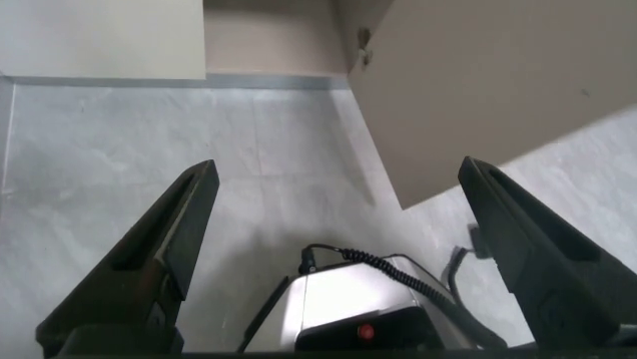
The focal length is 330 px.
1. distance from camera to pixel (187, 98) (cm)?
88.2 centimetres
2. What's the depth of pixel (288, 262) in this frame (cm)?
82.6 centimetres
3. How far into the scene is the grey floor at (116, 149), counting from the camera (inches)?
31.0 inches
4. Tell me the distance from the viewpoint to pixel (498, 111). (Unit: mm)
513 millimetres
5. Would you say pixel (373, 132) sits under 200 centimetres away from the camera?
yes
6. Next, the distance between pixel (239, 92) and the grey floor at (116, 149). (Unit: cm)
35.3 centimetres
